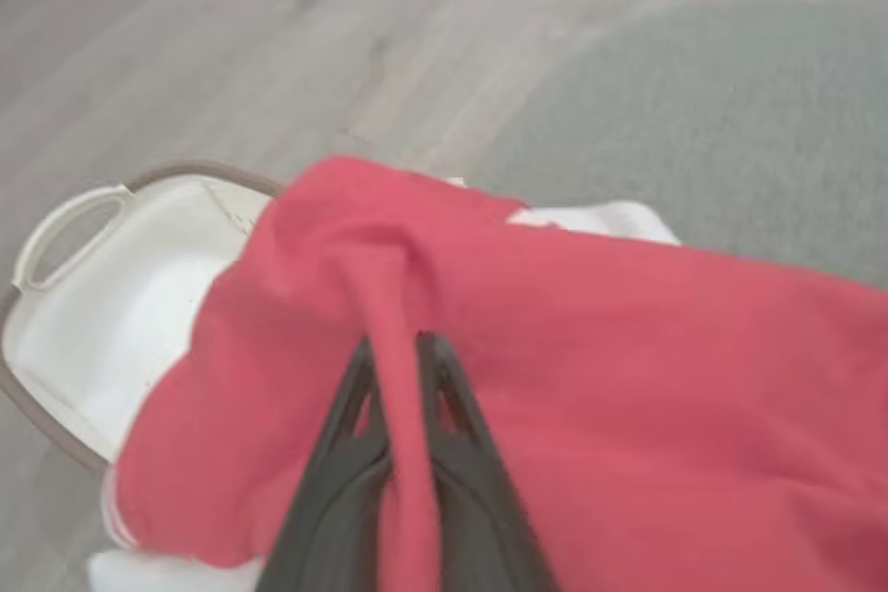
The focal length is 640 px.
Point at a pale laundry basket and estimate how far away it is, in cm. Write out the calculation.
Location: (69, 227)
Opposite edges: (30, 420), (182, 164)
Span in pixels = sqrt((182 - 30)**2 + (420 - 164)**2) = 298 px
Real span ~ 24.2 cm
Depth = focal length * real span / span in pixels = 640 * 24.2 / 298 = 52.0 cm
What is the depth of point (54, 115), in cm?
87.4
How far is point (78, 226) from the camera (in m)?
0.548
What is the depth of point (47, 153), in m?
0.830
